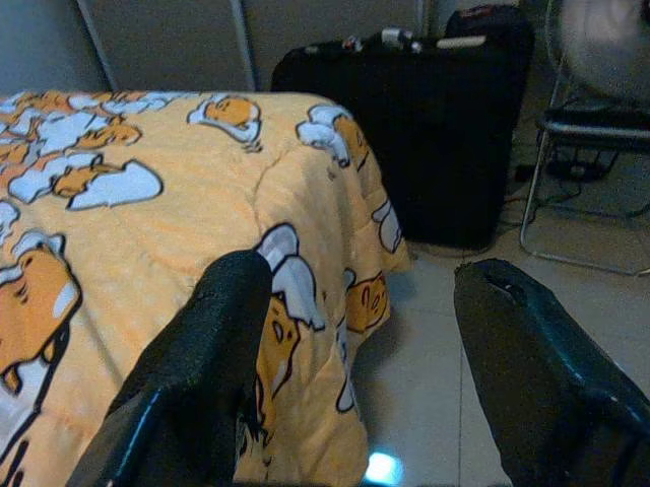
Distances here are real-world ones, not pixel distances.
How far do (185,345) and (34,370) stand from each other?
0.372 m

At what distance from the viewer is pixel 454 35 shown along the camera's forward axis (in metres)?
1.198

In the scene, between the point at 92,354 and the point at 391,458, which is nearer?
the point at 92,354

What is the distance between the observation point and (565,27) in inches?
40.03

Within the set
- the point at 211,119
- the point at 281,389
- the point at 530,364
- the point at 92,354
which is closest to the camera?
the point at 530,364

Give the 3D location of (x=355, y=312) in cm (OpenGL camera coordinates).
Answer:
(5.4, -13.1, -80.3)

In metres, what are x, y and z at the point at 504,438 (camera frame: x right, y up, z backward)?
(0.034, -0.037, -0.079)

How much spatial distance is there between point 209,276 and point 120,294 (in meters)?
0.364

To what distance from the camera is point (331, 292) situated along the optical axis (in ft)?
2.038

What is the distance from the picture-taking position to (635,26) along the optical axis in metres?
0.936

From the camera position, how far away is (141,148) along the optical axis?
693 millimetres

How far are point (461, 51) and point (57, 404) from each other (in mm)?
1127

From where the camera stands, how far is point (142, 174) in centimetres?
61.4

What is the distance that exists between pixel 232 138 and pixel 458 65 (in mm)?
659

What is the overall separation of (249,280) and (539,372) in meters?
0.057

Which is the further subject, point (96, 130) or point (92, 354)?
point (96, 130)

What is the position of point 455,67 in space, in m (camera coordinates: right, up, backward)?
(0.324, 0.453, -1.050)

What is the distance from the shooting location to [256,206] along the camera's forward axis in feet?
1.819

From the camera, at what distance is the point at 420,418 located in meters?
0.916

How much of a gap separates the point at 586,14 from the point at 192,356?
4.059 ft

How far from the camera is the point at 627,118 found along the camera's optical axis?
100.7 cm

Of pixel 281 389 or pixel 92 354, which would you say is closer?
pixel 92 354

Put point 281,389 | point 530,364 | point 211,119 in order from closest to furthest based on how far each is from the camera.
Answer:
point 530,364 → point 281,389 → point 211,119
